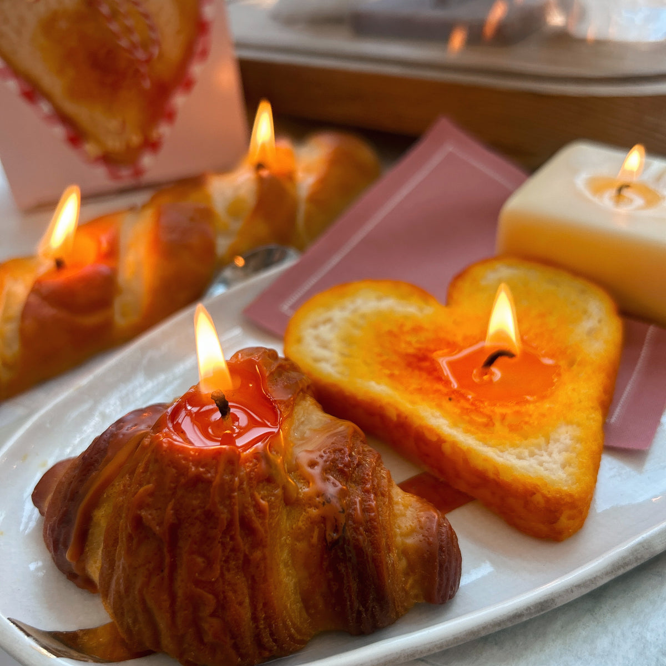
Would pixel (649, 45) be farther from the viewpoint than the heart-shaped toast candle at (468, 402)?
Yes.
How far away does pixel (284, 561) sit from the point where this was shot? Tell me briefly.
Maybe 23.2 centimetres.
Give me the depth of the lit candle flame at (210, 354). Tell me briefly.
I'd say 24.5 centimetres.
